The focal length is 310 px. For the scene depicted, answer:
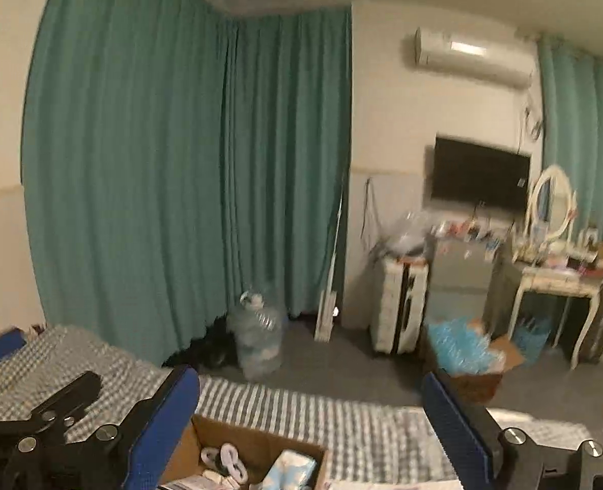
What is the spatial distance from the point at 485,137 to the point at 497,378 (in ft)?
5.07

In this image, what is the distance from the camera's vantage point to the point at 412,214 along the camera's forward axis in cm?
196.0

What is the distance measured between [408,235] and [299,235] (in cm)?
78.8

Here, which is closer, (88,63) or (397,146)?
(88,63)

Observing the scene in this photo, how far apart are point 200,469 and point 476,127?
7.477 ft

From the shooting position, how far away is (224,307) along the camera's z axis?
2.35m

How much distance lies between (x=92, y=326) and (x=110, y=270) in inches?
10.25

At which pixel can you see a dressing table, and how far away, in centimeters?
(555, 277), 147.1 centimeters

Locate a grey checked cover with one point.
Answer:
(312, 424)

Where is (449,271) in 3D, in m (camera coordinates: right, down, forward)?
(0.852, 0.140, 1.671)

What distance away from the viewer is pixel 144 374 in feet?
2.09

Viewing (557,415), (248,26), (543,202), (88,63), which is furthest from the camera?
(248,26)

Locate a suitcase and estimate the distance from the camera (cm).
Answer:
[401, 303], 173.3 cm

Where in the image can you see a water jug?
[258, 333]

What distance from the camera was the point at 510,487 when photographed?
0.154ft

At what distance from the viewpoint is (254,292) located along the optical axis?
1862mm

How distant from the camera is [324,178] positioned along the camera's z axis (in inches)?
84.72

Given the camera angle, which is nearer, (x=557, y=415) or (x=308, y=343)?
(x=557, y=415)

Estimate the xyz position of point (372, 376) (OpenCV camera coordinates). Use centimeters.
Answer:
(41.5, 76.2, 169.1)

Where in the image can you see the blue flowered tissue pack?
(289, 475)

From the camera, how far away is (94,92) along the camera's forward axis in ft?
3.18

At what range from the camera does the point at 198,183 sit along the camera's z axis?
6.251ft
